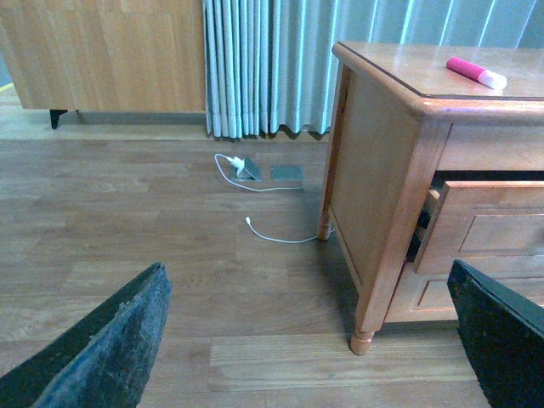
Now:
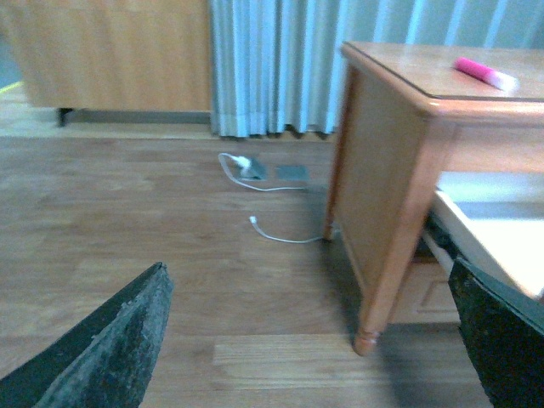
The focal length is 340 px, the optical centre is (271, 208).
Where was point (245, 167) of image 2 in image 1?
[240, 168]
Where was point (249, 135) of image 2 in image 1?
[244, 136]
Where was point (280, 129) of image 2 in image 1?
[274, 129]
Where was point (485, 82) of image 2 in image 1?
[478, 81]
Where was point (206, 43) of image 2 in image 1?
[199, 44]
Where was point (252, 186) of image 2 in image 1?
[247, 187]
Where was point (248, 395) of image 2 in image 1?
[245, 396]
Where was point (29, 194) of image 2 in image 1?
[22, 196]
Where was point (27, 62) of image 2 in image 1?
[19, 63]
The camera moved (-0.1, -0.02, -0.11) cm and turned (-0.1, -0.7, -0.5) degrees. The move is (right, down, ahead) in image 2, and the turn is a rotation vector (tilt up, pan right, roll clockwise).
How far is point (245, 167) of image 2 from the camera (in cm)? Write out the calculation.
Match in image 1: (240, 168)
Lens distortion: small
Without the rotation = (240, 168) rotated by (0.1, 0.7, 0.5) degrees = (245, 167)
Shift in x = 245 - 245 = 0 px, too small to triangulate
Depth ≈ 130.0 cm
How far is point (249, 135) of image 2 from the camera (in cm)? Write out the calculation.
Match in image 1: (244, 136)
Lens distortion: small
Without the rotation = (244, 136) rotated by (0.1, 0.7, 0.5) degrees = (249, 135)
Shift in x = 249 - 249 = 0 px, too small to triangulate
Depth ≈ 160.4 cm
